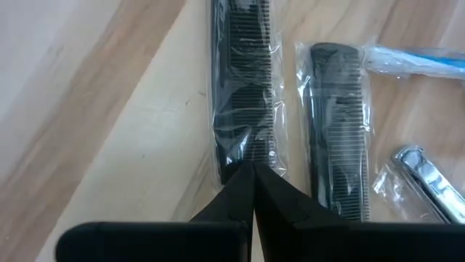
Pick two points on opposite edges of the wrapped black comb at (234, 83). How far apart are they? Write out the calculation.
Physical size ≈ 2.6 cm
Edges: (212, 85), (271, 82)
Size in the image = √((271 − 212)² + (85 − 82)²) = 59 px
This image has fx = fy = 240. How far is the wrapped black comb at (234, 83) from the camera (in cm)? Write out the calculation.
Distance from the camera = focal length × physical size / size in the image = 240 × 2.6 / 59 = 10.6 cm
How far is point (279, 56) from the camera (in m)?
0.104
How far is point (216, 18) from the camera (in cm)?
10.1
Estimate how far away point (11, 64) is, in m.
0.096
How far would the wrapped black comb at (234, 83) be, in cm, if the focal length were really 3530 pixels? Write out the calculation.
Distance from the camera = focal length × physical size / size in the image = 3530 × 2.6 / 59 = 155.6 cm
